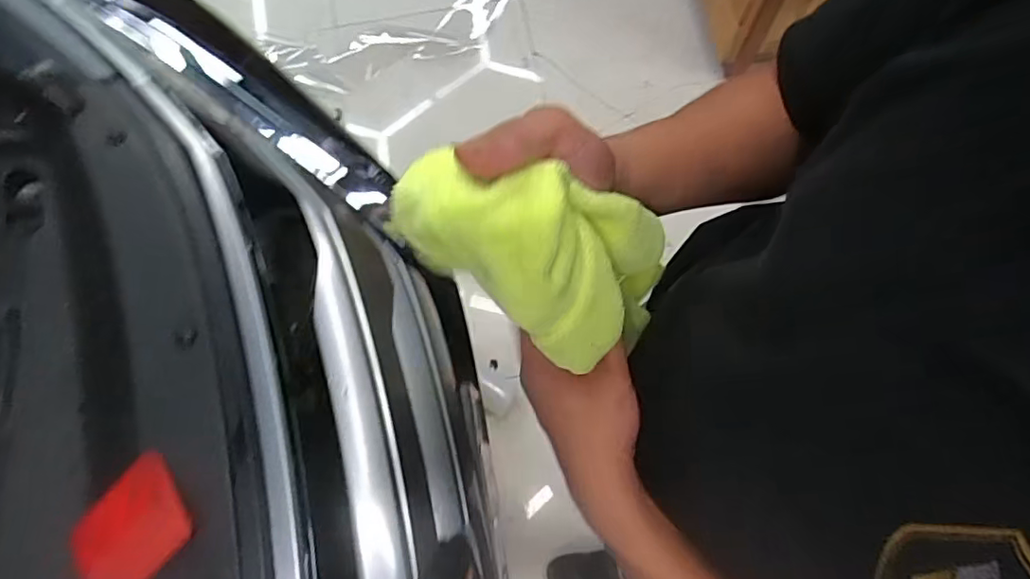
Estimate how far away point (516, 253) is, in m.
0.27
